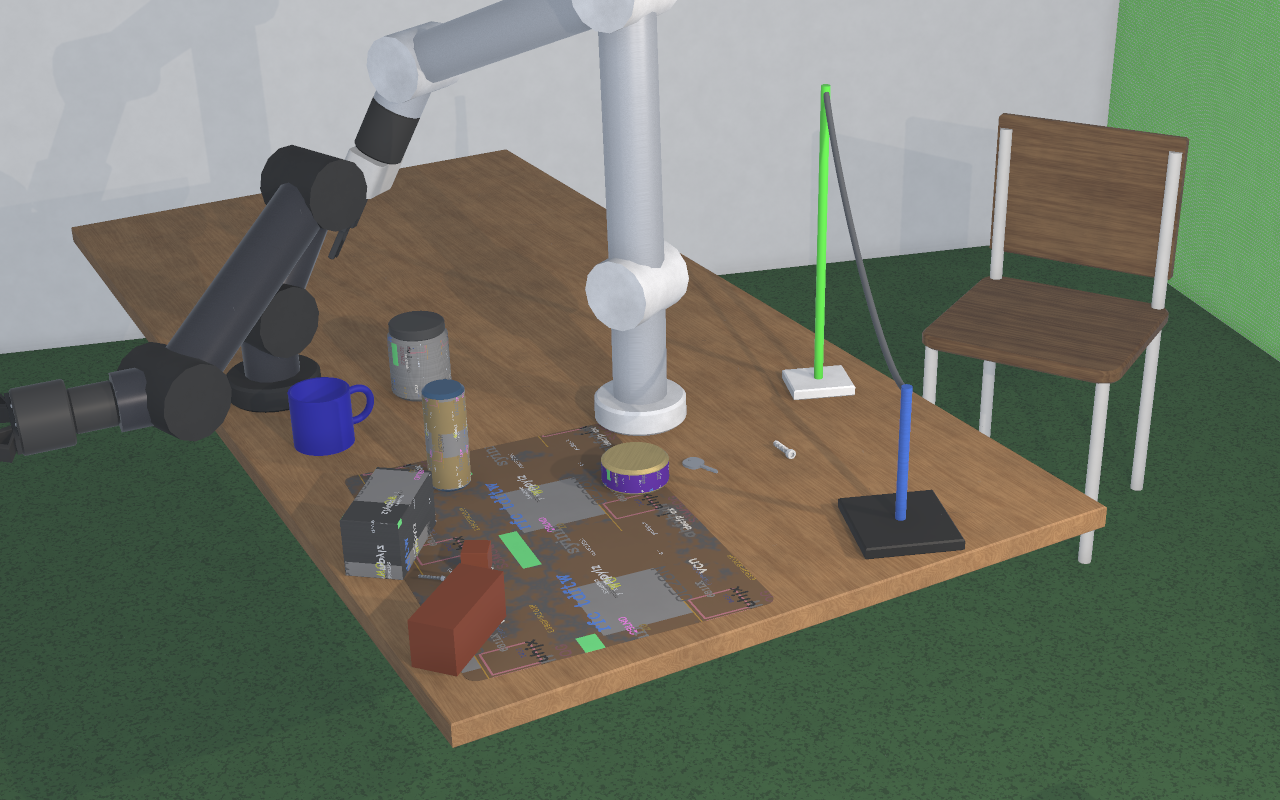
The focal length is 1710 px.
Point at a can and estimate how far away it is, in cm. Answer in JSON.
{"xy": [446, 434], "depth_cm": 209.2}
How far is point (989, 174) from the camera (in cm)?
538.9
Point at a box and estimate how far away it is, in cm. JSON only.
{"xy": [388, 523], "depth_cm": 191.3}
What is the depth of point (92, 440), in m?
4.37
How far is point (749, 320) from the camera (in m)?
2.60
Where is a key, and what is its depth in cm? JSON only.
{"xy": [697, 464], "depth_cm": 217.5}
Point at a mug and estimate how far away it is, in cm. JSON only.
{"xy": [325, 415], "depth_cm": 220.5}
